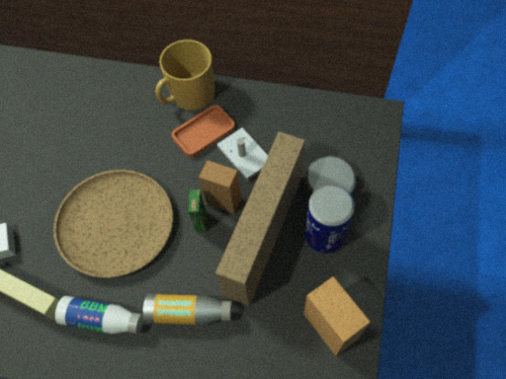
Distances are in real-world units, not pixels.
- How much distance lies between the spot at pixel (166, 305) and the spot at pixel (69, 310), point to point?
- 14.4 cm.
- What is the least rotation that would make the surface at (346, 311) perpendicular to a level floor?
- 90°.
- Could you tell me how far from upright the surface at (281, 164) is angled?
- 90°.
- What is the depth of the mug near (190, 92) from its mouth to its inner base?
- 8.1 cm.
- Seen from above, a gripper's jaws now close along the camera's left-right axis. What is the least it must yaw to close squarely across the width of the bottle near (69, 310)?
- 74°.
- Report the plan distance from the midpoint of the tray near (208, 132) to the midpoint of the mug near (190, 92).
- 9.5 cm.
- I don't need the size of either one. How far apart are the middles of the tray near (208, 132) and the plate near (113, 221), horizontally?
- 23.1 cm.
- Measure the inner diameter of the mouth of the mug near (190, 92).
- 8.5 cm.
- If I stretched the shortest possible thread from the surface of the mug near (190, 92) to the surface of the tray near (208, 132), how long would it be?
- 1.4 cm.
